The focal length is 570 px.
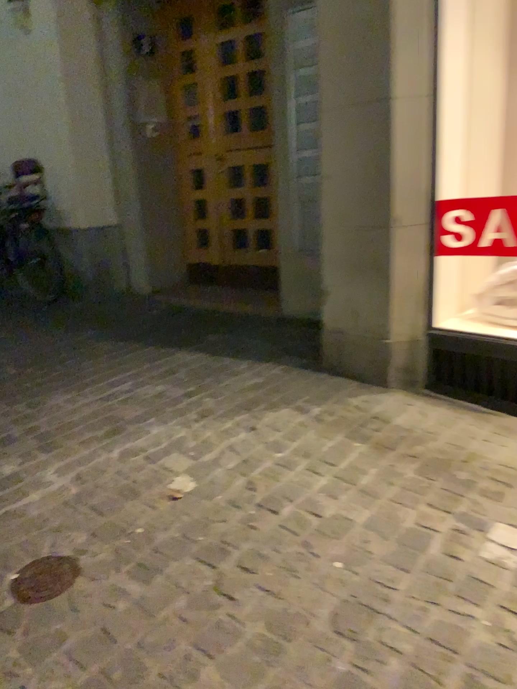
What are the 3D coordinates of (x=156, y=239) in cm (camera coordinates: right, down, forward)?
(-83, -80, 466)

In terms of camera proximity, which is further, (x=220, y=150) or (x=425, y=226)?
(x=220, y=150)

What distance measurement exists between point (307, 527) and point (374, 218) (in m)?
1.44

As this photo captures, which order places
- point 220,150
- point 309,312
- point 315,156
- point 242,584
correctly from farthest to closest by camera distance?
point 220,150, point 309,312, point 315,156, point 242,584

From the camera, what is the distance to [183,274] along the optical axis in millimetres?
4820

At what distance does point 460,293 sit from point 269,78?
6.15 feet

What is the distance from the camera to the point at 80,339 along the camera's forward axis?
3682 mm

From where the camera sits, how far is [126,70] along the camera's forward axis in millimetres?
4215

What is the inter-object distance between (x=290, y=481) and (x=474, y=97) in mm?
2238

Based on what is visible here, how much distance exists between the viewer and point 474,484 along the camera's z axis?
1.97 m

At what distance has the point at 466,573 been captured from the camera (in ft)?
5.12

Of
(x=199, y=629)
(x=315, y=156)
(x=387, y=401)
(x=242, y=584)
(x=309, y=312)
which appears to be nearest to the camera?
(x=199, y=629)

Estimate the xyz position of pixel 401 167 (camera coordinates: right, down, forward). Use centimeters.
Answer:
(64, -75, 251)

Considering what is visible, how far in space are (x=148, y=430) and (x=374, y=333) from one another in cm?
115

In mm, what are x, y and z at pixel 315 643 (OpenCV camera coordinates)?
(139, 738, 1366)

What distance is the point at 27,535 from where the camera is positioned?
5.87 feet

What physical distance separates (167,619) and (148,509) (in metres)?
0.49

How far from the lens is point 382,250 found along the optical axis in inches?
102

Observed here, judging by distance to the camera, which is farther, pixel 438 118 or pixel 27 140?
pixel 27 140

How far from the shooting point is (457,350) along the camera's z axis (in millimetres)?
2861

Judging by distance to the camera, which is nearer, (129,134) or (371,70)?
(371,70)

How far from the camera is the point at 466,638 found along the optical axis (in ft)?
4.47

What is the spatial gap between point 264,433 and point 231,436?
135mm
